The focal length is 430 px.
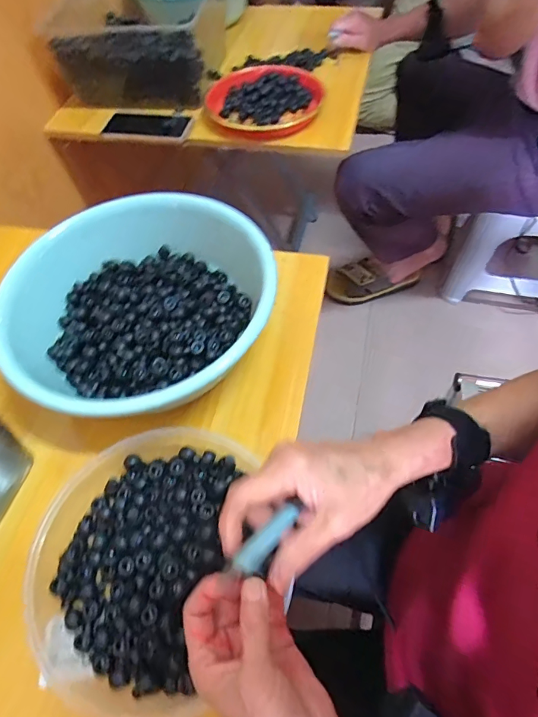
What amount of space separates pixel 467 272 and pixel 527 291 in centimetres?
15.0

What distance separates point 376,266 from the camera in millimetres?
1196

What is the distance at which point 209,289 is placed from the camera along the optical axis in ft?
1.826

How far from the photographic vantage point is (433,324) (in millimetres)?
1196

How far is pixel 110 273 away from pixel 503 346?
40.26 inches

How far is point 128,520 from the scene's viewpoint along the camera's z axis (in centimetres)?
40.9

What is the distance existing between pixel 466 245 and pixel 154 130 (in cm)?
83.2

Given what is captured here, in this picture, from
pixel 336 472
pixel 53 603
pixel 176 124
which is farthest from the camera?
pixel 176 124

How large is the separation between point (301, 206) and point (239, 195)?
0.317 meters

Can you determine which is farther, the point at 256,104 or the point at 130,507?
the point at 256,104

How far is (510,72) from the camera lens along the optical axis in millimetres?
1028

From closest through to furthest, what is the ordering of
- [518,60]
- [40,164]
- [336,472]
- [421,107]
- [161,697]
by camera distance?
[336,472] < [161,697] < [40,164] < [518,60] < [421,107]

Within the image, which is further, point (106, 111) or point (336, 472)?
point (106, 111)

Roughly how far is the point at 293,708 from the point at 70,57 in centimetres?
98.5

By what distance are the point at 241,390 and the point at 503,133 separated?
0.722m

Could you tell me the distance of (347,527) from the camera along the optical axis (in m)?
0.279

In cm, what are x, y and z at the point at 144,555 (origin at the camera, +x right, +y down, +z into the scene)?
(-11.3, 17.8, 39.2)

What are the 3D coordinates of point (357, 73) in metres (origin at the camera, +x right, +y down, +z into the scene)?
(0.199, -0.643, 0.983)

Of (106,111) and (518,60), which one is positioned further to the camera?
(518,60)

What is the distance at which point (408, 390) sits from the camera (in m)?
1.202

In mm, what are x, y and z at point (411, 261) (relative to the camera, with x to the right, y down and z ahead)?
(375, -255, 1142)

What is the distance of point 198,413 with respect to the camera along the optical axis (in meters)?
0.579

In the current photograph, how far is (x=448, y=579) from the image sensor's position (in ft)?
1.077
